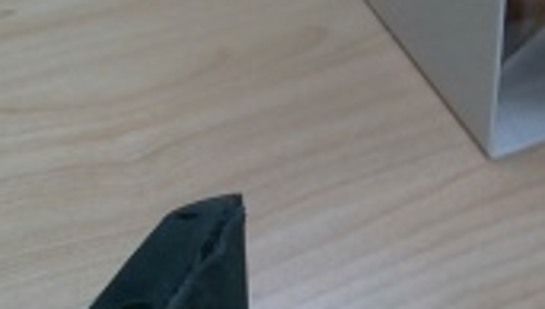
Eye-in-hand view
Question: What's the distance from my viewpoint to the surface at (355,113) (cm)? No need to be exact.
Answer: Approximately 26 cm

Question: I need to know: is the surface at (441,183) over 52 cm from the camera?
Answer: No

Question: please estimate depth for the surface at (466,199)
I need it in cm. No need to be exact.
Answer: Approximately 23 cm

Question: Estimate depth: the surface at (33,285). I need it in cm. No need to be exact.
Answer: Approximately 22 cm

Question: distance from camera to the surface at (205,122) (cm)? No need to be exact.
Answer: Approximately 26 cm

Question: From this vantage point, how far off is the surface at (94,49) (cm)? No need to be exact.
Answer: Approximately 29 cm

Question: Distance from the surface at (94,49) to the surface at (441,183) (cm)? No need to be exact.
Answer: Approximately 15 cm

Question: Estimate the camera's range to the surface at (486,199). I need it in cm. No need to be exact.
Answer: Approximately 23 cm

